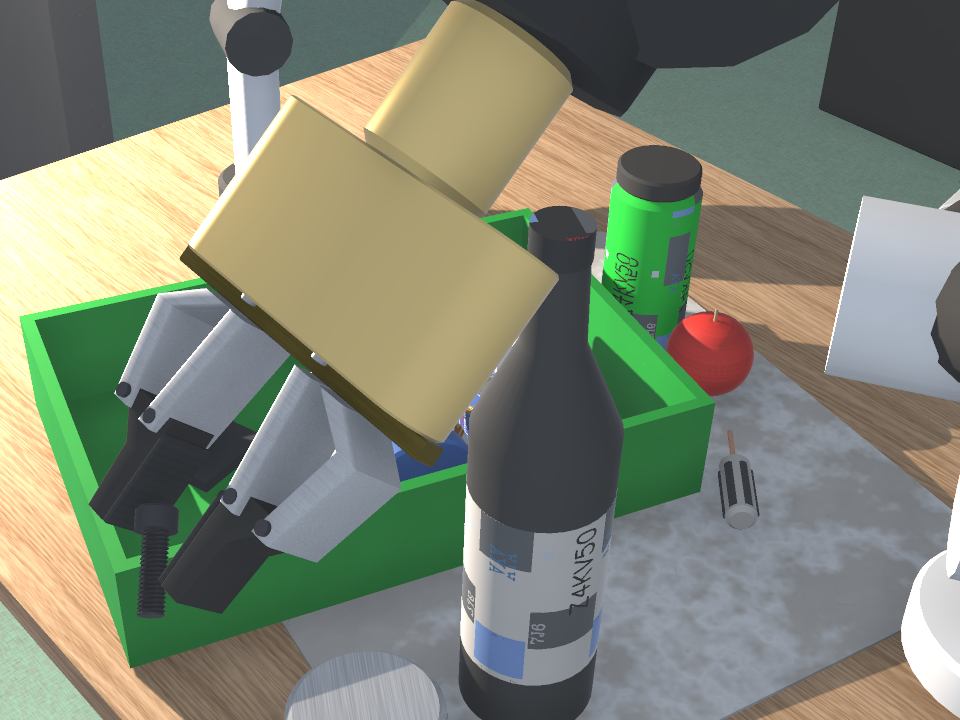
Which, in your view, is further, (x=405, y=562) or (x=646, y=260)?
(x=646, y=260)

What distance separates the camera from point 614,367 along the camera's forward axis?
993mm

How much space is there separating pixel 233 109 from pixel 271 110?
3.1 centimetres

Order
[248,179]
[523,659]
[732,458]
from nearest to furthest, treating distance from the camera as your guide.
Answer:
[248,179], [523,659], [732,458]

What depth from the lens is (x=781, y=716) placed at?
794mm

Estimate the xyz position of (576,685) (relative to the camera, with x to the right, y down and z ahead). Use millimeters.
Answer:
(52, 175, 765)

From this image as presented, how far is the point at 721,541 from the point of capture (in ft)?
2.960

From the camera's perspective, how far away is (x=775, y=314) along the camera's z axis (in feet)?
3.660

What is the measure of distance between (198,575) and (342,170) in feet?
0.384

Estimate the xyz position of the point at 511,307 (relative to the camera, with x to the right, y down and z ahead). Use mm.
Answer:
(8, -13, 363)

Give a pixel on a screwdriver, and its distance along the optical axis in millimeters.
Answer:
[737,489], 911 millimeters

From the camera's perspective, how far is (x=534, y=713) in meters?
0.764

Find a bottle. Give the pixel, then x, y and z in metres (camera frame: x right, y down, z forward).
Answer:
(540,500), at (0.029, 0.067, 0.673)

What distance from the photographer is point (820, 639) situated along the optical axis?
32.99 inches

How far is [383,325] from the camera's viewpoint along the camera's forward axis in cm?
36.9

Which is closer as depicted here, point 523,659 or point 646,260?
point 523,659

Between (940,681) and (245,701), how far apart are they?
0.387 m

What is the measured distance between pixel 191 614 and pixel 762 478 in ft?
1.278

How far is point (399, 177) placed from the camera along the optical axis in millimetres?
382
